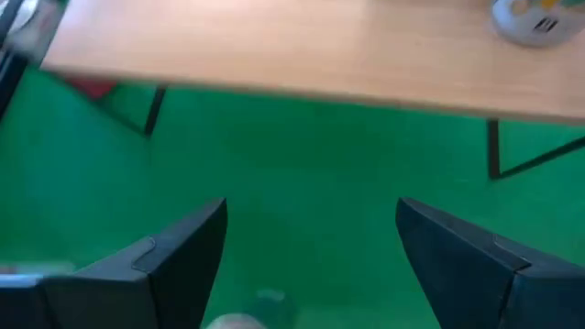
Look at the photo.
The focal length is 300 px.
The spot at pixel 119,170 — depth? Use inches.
Roughly 14.7 in.
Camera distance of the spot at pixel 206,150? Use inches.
Roughly 14.4 in.
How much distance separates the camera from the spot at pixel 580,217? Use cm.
30.1 cm or so.
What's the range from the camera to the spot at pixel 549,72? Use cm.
The camera is 19.1 cm from the spot at pixel 549,72.
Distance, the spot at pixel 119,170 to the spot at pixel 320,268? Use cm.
Roughly 27.4 cm in a straight line.
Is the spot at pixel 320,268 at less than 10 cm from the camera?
No.
